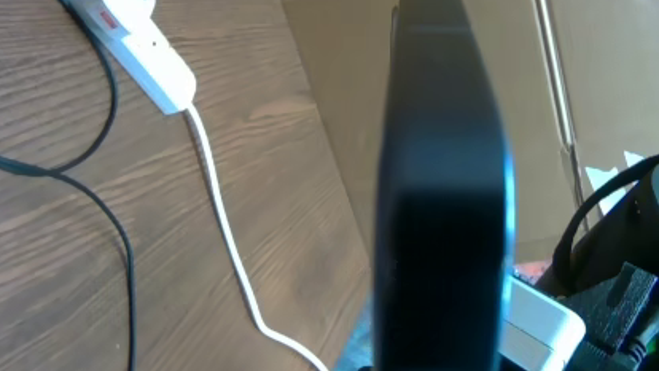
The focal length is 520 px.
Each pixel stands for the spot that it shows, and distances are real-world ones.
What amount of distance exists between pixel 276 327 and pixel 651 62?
741 mm

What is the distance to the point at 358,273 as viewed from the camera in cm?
102.7

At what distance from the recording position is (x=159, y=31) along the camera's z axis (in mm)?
653

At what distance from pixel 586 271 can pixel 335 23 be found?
0.819 metres

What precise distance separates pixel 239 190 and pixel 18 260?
0.320m

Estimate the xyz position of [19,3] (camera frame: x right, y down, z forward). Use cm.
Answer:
(-26.7, -15.8, 49.2)

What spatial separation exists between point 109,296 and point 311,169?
48.6 centimetres

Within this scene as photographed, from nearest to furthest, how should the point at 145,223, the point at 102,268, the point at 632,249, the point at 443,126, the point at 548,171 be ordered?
the point at 443,126, the point at 632,249, the point at 102,268, the point at 145,223, the point at 548,171

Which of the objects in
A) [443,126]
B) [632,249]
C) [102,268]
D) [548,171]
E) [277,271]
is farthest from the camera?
[548,171]

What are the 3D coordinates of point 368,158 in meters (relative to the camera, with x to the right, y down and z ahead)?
(0.081, -0.053, 1.036)

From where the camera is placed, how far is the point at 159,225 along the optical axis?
58.0 centimetres

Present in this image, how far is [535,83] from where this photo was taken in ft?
2.901

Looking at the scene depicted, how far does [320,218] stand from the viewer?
93.3 centimetres

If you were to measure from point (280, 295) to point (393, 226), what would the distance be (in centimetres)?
73.4

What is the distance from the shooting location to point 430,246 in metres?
0.046

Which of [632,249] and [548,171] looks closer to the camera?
[632,249]

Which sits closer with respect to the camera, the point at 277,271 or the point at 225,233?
the point at 225,233

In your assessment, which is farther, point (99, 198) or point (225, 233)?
point (225, 233)

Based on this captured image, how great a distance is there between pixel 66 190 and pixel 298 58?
584 millimetres

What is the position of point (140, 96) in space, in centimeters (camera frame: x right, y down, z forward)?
(-20.3, -9.7, 59.7)

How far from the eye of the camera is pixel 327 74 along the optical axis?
3.291 feet

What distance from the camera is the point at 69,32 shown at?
531mm

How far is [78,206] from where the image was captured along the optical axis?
49.5 centimetres
